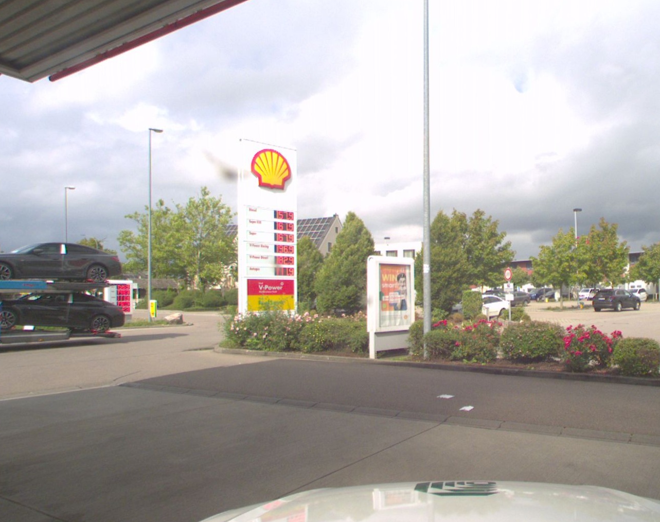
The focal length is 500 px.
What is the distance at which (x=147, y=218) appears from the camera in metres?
75.4

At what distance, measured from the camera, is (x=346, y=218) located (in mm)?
35457

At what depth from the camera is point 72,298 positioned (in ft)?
67.3

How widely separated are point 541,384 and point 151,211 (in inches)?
2918

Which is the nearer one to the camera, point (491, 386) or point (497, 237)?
point (491, 386)

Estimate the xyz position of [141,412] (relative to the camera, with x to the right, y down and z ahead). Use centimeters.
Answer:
(-259, 216, 789)

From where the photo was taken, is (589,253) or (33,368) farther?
(589,253)

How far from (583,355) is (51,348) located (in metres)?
18.0

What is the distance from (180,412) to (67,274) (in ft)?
47.3

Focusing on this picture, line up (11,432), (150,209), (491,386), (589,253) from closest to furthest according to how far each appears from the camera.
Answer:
(11,432) → (491,386) → (589,253) → (150,209)

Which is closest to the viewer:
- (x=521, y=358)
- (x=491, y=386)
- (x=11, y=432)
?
(x=11, y=432)

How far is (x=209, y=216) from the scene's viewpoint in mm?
69679

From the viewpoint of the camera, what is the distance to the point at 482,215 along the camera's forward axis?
32.2 metres

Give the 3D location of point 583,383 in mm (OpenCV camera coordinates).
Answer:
(4333, 2070, 7766)

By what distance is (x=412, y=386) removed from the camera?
330 inches

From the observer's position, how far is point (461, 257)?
2619cm

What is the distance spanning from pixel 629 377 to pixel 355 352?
773 cm

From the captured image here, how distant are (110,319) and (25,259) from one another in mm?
3195

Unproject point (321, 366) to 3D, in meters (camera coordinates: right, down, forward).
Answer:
(-0.13, 2.42, 11.84)

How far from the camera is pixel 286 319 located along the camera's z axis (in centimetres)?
1611

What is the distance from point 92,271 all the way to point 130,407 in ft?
46.1

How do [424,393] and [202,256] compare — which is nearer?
[424,393]

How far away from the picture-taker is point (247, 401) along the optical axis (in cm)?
824
